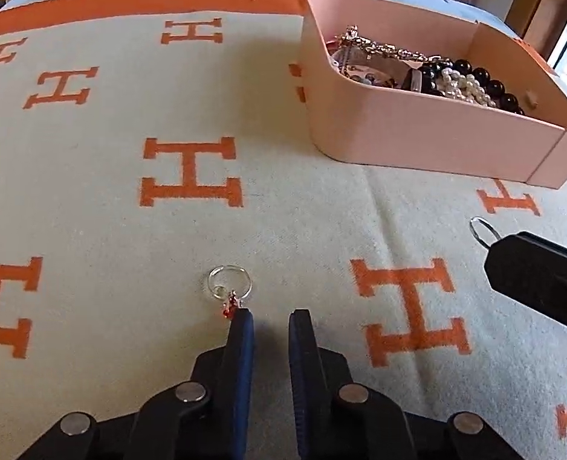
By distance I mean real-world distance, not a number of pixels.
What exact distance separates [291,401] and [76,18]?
0.343 meters

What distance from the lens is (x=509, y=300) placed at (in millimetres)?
150

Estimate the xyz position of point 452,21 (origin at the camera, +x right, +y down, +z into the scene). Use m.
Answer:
(0.133, -0.160, 0.233)

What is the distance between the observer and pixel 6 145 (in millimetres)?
165

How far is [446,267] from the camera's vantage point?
0.156m

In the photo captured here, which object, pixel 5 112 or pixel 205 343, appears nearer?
pixel 205 343

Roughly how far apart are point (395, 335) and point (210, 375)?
78 millimetres

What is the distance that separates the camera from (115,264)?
13.6 cm

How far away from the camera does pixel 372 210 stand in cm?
16.9

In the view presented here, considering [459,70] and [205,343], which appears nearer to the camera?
[205,343]

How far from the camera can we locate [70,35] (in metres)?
0.238

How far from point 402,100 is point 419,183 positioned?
0.161 ft

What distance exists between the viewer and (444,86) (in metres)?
0.233

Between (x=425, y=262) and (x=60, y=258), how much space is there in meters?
0.157

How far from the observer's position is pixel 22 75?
0.666 ft

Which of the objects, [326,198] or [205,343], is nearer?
[205,343]

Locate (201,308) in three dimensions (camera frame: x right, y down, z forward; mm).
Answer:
(-30, 29, 132)
